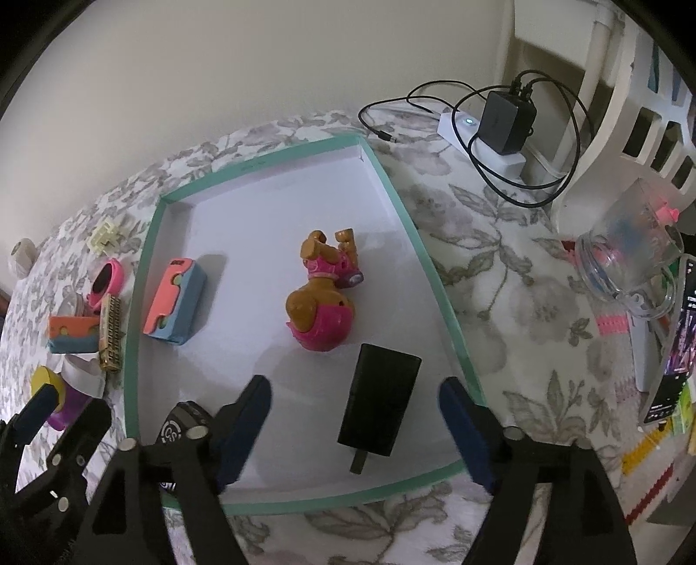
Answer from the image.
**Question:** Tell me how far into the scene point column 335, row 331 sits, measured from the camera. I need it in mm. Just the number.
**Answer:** 140

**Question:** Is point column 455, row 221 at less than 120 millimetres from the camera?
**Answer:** no

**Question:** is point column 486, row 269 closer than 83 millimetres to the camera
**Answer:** no

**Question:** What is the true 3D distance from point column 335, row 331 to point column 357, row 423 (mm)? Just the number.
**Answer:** 50

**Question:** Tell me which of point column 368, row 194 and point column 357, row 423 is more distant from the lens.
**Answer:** point column 368, row 194

